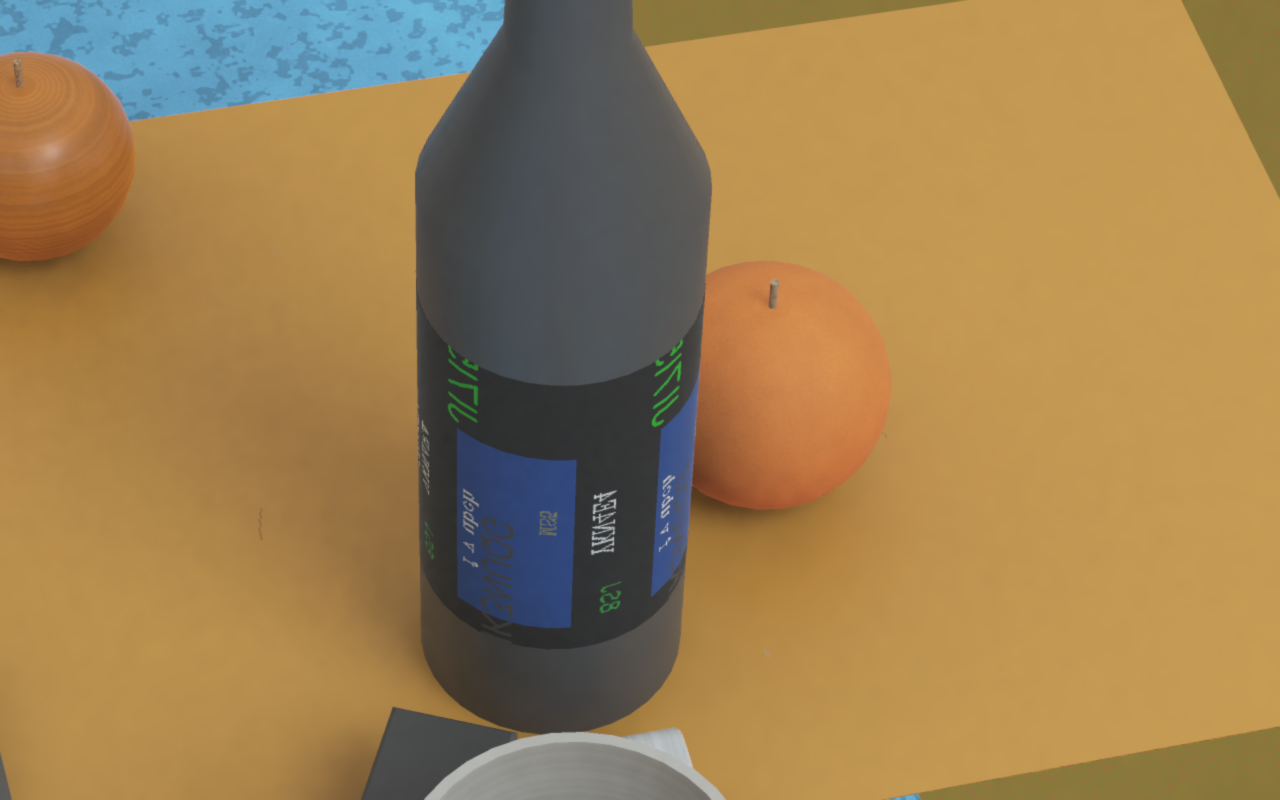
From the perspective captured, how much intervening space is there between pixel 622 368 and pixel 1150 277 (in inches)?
11.57

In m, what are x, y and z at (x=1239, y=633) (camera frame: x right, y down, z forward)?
(0.176, 0.069, 1.118)

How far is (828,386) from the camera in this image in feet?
3.600

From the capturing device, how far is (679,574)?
3.508 ft

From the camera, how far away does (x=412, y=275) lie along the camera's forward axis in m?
1.201

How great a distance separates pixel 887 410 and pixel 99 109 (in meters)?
0.261

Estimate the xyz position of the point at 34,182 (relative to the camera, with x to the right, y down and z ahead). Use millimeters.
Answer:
(-184, -66, 1157)

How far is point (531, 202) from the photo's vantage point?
0.936m

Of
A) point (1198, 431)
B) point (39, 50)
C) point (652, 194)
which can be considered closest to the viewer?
point (652, 194)

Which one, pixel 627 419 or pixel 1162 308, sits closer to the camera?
pixel 627 419

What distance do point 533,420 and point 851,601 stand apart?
0.568ft

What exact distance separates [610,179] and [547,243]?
0.074 feet

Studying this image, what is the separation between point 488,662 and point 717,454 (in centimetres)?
9.4

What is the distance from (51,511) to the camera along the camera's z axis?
1.132m

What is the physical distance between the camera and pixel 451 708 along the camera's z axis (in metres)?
1.089

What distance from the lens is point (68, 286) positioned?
1193 millimetres

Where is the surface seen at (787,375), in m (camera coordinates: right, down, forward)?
(0.042, -0.007, 1.094)

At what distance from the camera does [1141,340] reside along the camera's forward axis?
119.4cm

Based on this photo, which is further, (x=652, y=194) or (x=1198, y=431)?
(x=1198, y=431)

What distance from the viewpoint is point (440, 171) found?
0.953 metres

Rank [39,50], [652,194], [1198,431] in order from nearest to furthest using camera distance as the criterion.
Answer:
[652,194], [1198,431], [39,50]

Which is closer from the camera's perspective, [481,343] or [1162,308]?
[481,343]

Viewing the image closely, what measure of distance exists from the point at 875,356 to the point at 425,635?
0.155 meters
